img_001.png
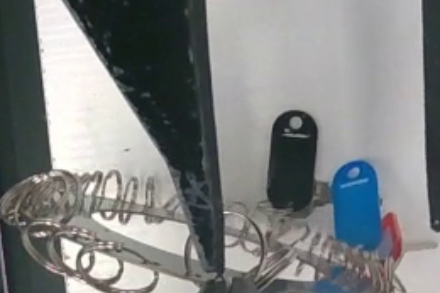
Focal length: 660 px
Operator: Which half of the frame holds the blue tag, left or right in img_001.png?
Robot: right
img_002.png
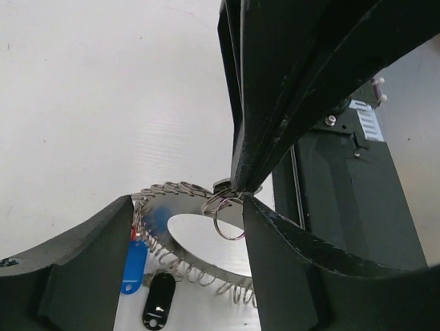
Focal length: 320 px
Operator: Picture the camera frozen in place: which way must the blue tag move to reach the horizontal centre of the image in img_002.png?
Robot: right
